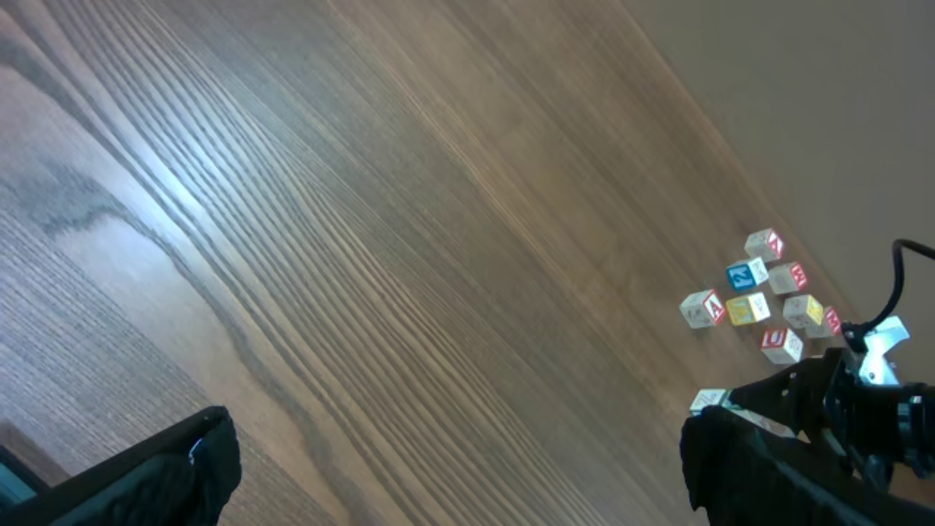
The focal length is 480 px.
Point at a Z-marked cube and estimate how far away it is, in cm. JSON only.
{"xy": [703, 307], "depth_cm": 50.2}
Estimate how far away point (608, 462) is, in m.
0.428
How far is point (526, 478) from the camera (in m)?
0.386
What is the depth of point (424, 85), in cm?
43.7
